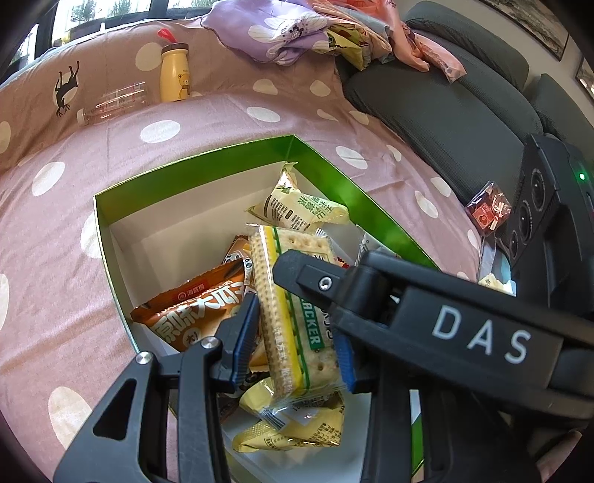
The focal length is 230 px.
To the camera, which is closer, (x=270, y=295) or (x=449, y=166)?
(x=270, y=295)

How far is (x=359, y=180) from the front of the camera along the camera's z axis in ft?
1.165

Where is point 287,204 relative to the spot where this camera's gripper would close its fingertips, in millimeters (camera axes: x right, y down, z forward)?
(-8, -68, 68)

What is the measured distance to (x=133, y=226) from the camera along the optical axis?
6.34 inches

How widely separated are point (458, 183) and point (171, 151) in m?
0.692

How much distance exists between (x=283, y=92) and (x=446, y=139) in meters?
0.485

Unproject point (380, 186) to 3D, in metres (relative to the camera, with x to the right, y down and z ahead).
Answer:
(0.146, -0.098, 0.372)

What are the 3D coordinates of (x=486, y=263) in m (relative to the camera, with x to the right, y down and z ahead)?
(0.446, 0.050, 0.398)

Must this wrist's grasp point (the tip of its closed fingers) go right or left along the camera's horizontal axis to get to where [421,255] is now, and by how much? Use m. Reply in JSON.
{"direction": "right", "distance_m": 0.107}

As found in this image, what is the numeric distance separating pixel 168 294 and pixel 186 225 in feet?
0.356

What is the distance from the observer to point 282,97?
49.9cm

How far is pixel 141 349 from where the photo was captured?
0.081m

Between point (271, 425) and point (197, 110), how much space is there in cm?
45.9

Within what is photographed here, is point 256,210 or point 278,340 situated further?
point 256,210

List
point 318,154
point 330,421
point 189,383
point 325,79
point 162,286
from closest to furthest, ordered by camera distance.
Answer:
point 189,383, point 330,421, point 162,286, point 318,154, point 325,79

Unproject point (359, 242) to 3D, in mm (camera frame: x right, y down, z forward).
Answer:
(62, -1, 222)

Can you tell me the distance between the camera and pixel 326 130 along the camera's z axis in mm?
438

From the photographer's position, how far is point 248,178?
0.760ft

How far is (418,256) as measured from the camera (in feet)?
0.578

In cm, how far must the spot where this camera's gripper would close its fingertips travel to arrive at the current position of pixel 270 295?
2.1

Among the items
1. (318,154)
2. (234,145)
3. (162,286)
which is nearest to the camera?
(162,286)

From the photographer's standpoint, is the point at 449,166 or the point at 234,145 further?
the point at 449,166

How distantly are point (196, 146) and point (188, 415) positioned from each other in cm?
31.9

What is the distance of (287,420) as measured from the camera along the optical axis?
0.306 ft

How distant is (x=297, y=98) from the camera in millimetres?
523

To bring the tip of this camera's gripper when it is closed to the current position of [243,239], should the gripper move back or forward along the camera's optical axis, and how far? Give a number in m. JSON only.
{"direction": "forward", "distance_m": 0.071}

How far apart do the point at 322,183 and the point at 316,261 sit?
0.148 meters
